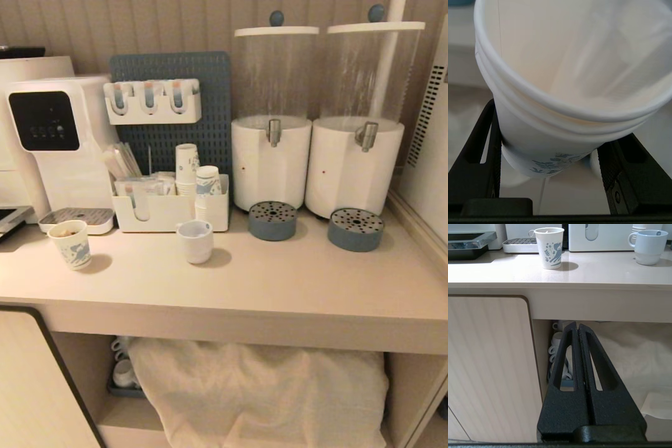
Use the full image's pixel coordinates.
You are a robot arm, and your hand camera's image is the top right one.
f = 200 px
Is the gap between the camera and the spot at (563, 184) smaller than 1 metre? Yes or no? Yes.
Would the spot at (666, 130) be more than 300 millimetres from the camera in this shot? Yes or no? Yes.
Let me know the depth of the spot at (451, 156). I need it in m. Its depth is about 0.704 metres.
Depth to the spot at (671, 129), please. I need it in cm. Roughly 66.9 centimetres from the viewpoint.
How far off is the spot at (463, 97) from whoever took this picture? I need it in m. The camera is 0.683 metres from the spot at (463, 97).
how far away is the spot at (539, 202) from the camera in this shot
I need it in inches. About 33.1 inches from the camera.
